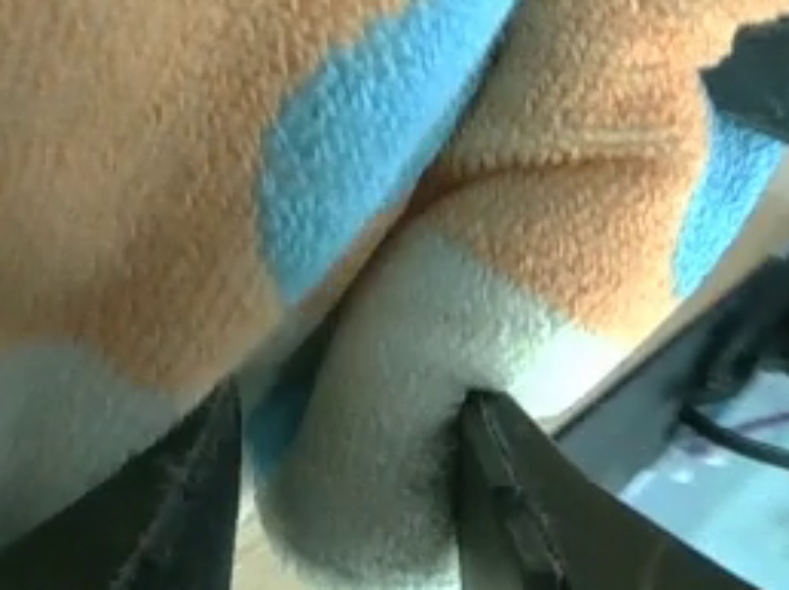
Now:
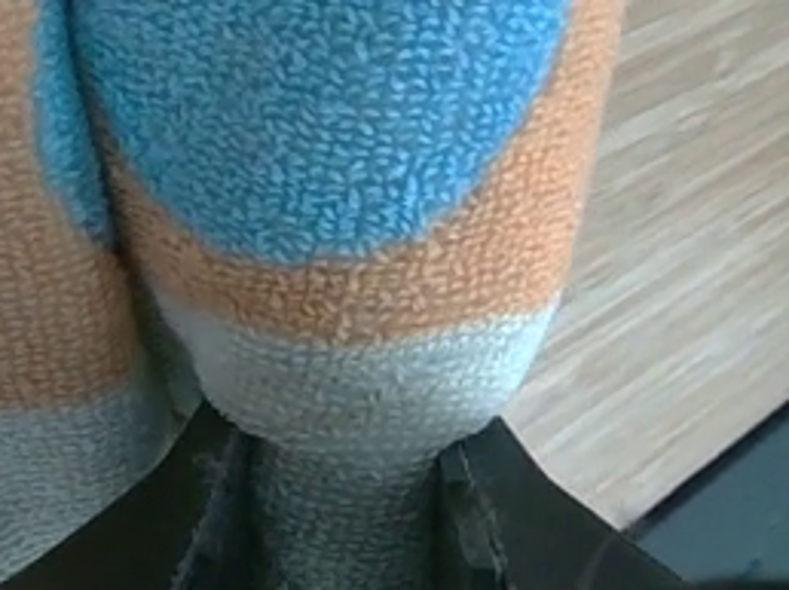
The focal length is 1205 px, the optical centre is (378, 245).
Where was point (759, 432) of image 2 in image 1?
[552, 438]
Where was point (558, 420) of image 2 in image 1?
hidden
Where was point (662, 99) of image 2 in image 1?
hidden
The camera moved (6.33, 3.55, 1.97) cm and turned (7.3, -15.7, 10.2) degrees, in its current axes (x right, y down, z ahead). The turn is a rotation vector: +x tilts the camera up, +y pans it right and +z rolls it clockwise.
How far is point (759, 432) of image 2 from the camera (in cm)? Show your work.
Match in image 1: (552, 438)
Lens distortion: small
Corrected for the turn = (552, 438) rotated by (-7.3, 15.7, -10.2) degrees = (973, 554)
Disparity in x = 973 - 759 = 214 px
Pixels from centre = 973 - 378 = 595 px
Depth = (focal length * move right - pixels from centre * move ahead) / disparity = (1205 * 6.33 - 595 * 1.97) / 214 = (7627.65 - 1172.15) / 214 = 6455.5 / 214 = 30.2 cm
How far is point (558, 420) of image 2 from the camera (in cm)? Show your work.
Match in image 1: hidden, so can't triangulate
Estimated depth ≈ 23.3 cm
